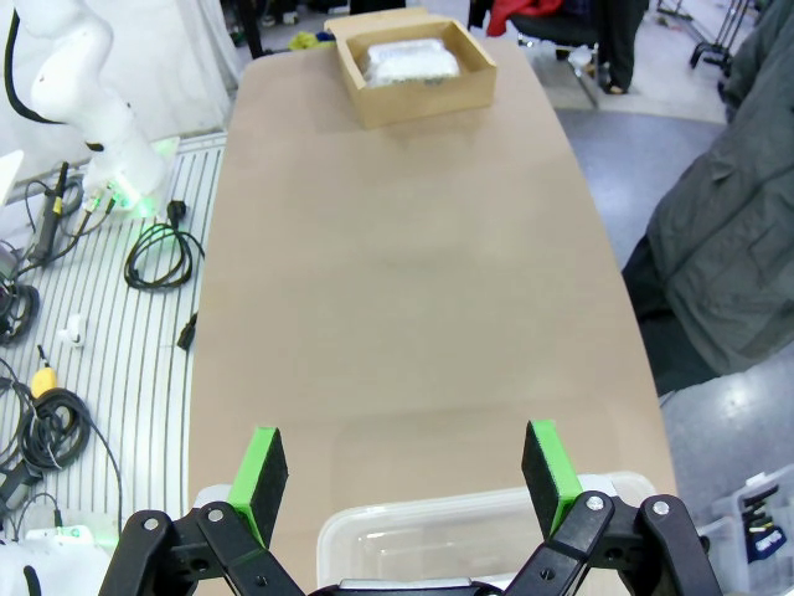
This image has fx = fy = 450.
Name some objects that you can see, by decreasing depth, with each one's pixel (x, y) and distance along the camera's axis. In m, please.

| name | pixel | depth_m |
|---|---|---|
| black chair | [568, 32] | 1.727 |
| coiled black cable | [182, 270] | 0.774 |
| white plastic-wrapped package | [424, 58] | 0.743 |
| coiled black cable | [19, 303] | 0.741 |
| cardboard box | [474, 88] | 0.710 |
| coiled black cable | [52, 430] | 0.607 |
| clear plastic container | [486, 535] | 0.455 |

